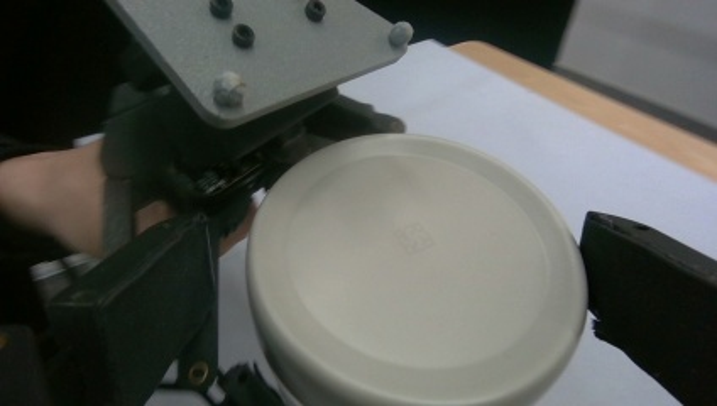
Q1. Please compare the spot at pixel 63,192 and the spot at pixel 550,119 and say which is nearer to the camera.
A1. the spot at pixel 63,192

Q2. Distance of the spot at pixel 633,190 relative to the spot at pixel 405,176?
A2. 335mm

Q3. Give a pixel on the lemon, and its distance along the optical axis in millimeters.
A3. No lemon in view, so I can't say.

